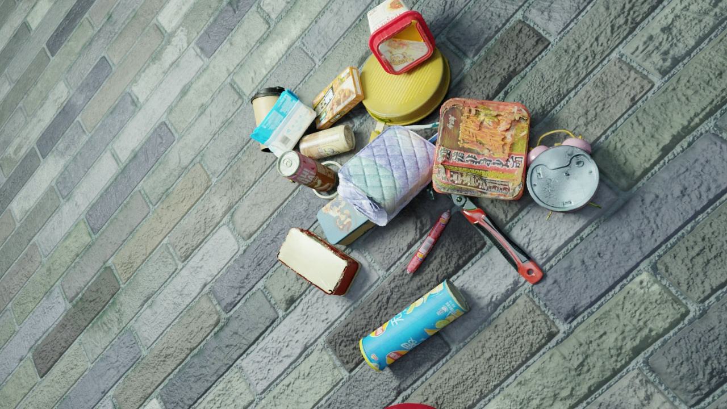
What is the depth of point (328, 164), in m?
1.157
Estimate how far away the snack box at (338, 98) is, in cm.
115.2
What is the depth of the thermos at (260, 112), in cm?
123.0
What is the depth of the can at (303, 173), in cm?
109.3
